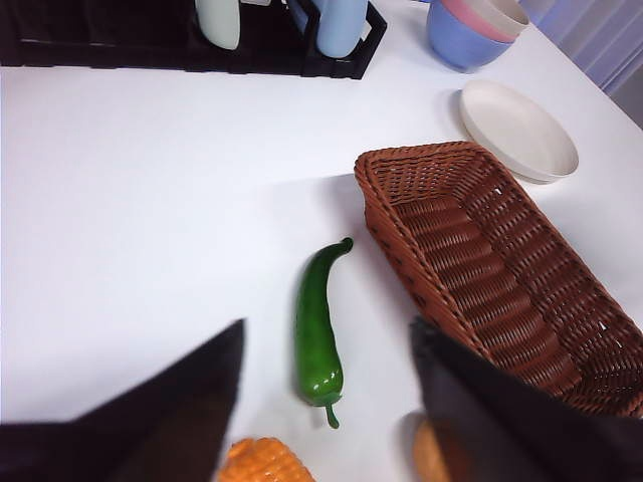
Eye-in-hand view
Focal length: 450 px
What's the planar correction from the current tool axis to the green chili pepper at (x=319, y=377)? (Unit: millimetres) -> left by 6 mm and down by 119 mm
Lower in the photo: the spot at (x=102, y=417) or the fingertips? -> the spot at (x=102, y=417)
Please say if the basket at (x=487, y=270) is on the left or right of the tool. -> right
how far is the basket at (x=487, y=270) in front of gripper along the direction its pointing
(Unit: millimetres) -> approximately 300 mm
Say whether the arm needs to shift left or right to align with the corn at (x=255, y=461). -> left
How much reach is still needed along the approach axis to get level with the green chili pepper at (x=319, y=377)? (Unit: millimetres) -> approximately 137 mm
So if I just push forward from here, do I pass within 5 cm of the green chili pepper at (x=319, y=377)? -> no
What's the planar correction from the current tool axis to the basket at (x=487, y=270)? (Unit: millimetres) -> right by 157 mm and down by 114 mm
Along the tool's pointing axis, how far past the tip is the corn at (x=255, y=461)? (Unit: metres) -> approximately 0.076 m
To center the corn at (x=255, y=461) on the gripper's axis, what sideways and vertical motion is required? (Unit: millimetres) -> left by 40 mm and down by 127 mm
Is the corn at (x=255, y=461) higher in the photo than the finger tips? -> no
